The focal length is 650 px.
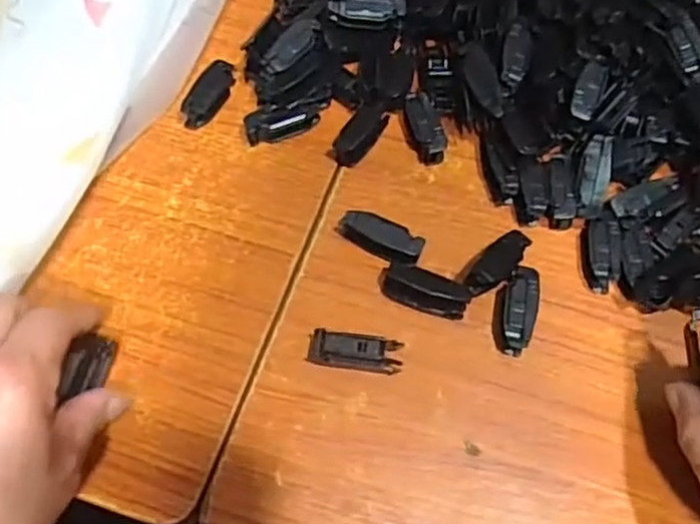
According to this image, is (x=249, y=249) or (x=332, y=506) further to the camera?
(x=249, y=249)

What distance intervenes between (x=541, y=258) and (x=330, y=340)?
0.458 ft

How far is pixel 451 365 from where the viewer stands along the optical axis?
1.170 feet

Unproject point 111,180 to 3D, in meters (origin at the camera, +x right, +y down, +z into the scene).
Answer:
(-0.147, -0.050, 0.403)

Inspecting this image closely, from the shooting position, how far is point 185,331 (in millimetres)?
364

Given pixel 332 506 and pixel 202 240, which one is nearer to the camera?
pixel 332 506

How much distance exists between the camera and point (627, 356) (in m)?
0.365

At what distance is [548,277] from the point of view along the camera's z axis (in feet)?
1.262

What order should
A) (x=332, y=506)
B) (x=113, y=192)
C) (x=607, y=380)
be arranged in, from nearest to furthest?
(x=332, y=506), (x=607, y=380), (x=113, y=192)

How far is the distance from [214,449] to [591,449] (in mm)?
197

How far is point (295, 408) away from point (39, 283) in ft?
0.544

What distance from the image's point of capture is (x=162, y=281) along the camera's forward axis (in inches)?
14.81

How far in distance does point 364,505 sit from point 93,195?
9.55 inches

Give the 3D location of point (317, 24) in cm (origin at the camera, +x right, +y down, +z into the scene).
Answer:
(-2.1, -15.4, 42.1)

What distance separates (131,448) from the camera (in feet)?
1.089

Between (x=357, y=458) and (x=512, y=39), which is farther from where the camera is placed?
(x=512, y=39)

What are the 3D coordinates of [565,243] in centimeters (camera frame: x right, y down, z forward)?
(13.1, -1.1, 39.4)

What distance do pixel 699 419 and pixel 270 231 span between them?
0.246m

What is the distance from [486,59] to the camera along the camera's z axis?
1.272 feet

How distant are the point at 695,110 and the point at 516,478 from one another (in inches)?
9.38

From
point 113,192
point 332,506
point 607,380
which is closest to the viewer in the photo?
point 332,506

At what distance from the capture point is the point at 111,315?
36.5 cm

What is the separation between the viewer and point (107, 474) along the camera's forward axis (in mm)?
326
